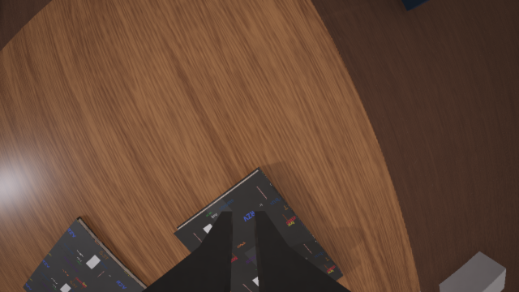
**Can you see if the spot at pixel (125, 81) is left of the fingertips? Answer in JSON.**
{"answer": true}

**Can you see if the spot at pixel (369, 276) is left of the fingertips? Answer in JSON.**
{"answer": false}

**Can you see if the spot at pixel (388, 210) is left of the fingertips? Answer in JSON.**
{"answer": false}

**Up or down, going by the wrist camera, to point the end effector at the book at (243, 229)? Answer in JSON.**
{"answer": "down"}

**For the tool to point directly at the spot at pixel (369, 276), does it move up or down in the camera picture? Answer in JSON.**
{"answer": "down"}

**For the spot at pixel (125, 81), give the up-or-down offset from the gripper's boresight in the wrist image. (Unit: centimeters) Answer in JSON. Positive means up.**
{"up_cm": 9.1}

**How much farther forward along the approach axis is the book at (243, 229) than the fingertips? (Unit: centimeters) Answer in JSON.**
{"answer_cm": 12.7}

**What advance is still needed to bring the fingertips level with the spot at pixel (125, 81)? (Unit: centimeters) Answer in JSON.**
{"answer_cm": 15.7}

